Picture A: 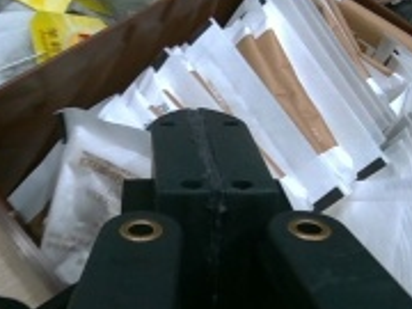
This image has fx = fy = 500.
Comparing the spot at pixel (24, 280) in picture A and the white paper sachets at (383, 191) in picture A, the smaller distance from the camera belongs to the white paper sachets at (383, 191) in picture A.
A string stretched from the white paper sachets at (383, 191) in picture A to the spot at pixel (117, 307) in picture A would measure 83 mm.
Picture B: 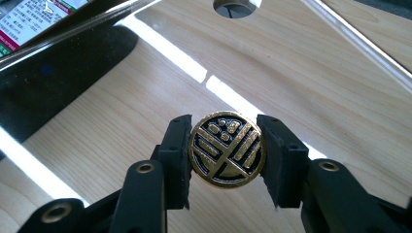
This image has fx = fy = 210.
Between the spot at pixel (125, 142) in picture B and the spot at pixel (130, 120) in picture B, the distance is 19 mm.
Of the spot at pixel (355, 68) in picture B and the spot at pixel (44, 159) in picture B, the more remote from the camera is the spot at pixel (355, 68) in picture B.
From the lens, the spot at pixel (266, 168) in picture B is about 87 mm away.
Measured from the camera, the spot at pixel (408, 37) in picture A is 148 mm away.
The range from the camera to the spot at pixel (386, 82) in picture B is 191 mm.
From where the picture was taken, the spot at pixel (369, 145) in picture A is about 129 mm away.
